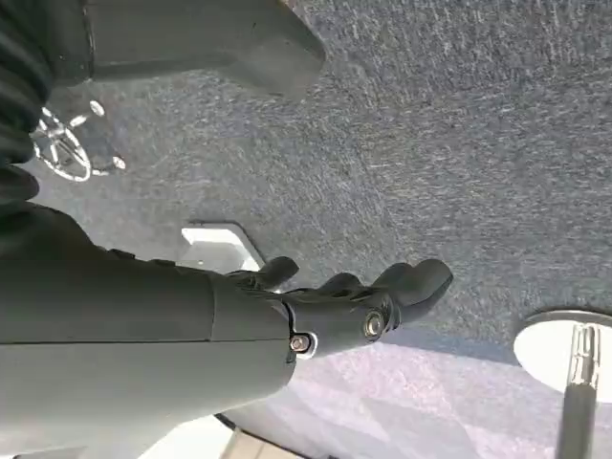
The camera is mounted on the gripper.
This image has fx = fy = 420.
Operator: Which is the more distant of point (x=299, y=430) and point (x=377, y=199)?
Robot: Point (x=299, y=430)
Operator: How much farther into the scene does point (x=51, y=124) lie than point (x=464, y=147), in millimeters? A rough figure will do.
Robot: Approx. 549 mm
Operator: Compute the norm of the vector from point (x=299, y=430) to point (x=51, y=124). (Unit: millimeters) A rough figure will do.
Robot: Approx. 2272 mm
